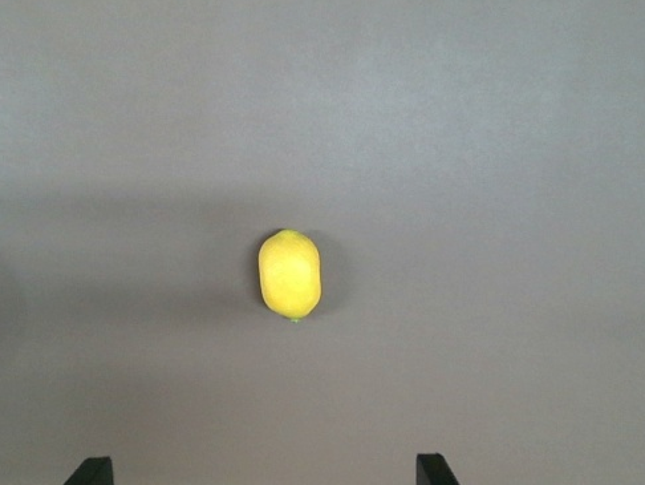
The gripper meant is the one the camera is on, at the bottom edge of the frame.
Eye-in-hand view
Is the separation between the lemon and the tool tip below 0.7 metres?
Yes
